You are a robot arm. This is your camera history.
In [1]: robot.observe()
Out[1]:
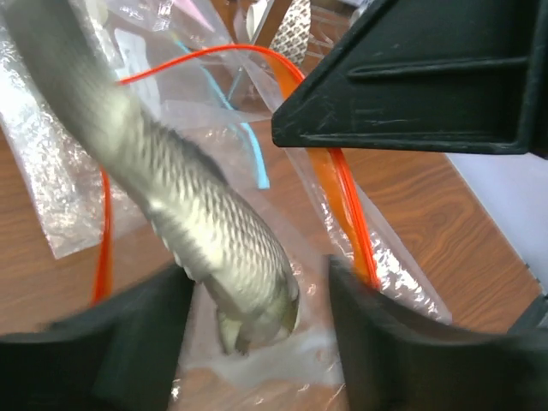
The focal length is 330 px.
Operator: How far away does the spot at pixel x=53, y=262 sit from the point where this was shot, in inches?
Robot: 11.3 inches
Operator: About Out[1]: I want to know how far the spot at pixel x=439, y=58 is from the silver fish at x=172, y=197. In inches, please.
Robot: 3.6 inches
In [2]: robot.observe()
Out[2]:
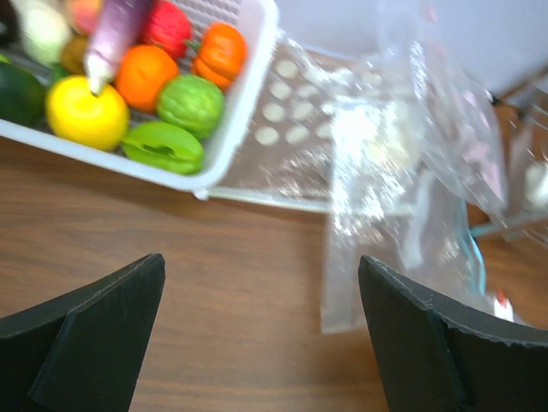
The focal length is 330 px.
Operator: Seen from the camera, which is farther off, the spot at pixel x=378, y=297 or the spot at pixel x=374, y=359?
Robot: the spot at pixel x=374, y=359
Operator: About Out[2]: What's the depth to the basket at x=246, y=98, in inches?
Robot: 13.6 inches
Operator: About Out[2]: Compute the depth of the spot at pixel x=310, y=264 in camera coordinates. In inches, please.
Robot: 16.5 inches
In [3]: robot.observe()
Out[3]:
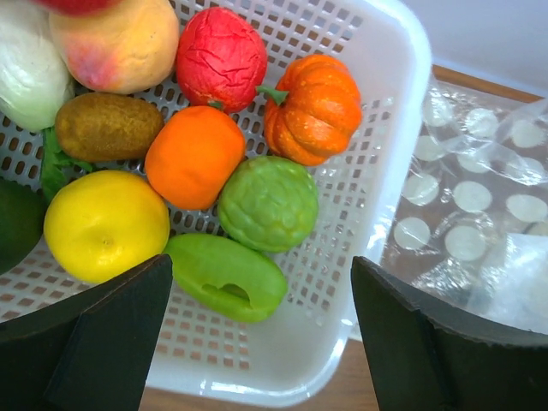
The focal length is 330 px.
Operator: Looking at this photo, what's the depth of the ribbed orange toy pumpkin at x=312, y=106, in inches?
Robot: 8.9 inches
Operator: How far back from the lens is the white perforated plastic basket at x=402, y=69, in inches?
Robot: 8.6 inches
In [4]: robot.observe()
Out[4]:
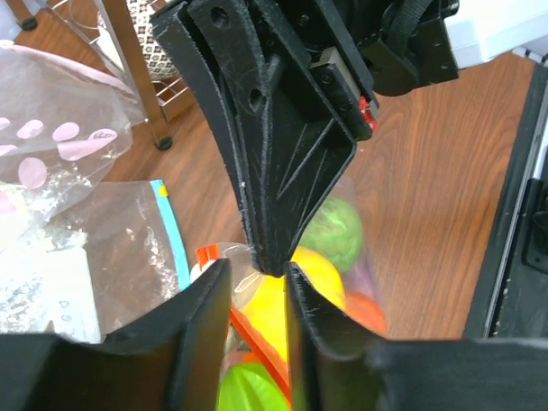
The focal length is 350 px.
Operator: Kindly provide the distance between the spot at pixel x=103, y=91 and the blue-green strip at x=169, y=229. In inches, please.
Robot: 7.2 inches
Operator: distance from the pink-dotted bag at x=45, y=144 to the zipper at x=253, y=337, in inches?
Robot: 11.4 inches
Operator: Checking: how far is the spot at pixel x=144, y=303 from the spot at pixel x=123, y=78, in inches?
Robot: 10.3 inches
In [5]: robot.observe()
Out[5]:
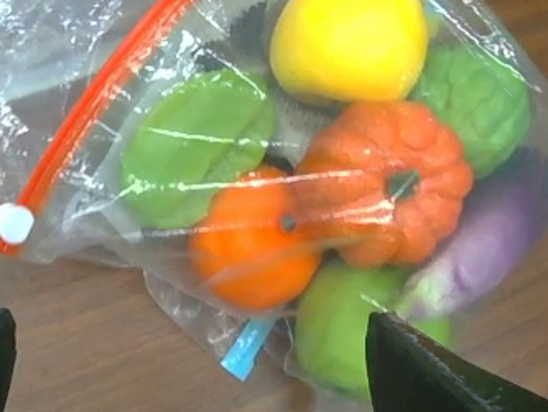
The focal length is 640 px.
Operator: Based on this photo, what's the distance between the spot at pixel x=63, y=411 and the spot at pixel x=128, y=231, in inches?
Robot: 4.7 inches
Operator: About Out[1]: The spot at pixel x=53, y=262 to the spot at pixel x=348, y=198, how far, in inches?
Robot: 10.9 inches
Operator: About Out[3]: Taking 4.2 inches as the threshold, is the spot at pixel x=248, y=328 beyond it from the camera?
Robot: yep
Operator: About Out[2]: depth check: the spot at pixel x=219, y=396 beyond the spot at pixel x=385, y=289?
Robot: yep
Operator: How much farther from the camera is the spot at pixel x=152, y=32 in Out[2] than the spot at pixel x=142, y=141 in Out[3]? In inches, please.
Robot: 6.0 inches
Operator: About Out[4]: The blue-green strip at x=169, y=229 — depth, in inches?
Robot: 16.3 inches
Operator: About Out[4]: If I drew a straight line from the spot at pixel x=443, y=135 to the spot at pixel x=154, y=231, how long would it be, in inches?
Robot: 16.6 inches
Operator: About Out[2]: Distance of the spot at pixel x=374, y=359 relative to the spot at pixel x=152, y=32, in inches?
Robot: 18.5 inches
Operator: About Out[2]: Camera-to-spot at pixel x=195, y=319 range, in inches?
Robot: 14.6 inches
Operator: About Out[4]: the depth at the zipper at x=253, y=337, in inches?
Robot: 6.2 inches
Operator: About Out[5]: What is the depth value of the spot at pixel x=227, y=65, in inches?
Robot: 12.6 inches
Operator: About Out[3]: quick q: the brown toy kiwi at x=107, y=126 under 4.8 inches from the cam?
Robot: nope
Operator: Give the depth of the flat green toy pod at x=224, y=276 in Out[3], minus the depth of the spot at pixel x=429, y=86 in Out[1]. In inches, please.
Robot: 5.4 inches
